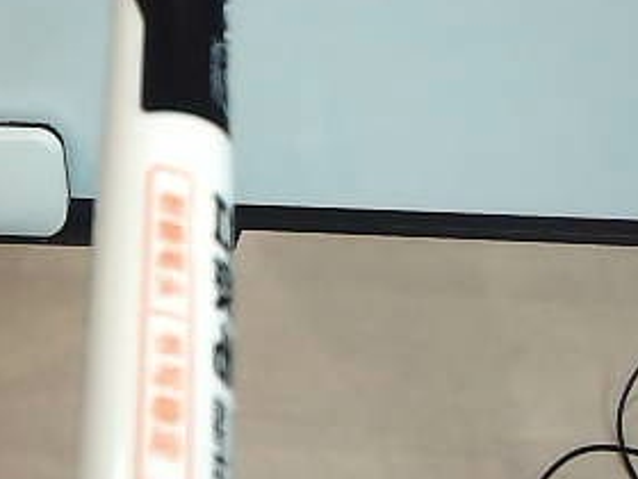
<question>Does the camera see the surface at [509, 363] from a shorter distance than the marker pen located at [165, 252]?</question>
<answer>no</answer>
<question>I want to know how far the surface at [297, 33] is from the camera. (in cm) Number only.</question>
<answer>51.3</answer>
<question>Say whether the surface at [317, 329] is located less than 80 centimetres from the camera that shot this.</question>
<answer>no</answer>
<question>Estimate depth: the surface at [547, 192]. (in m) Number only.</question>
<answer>0.559</answer>
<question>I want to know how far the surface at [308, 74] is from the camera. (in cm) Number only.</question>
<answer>52.5</answer>
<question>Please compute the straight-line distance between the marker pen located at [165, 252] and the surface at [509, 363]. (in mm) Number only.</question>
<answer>1480</answer>
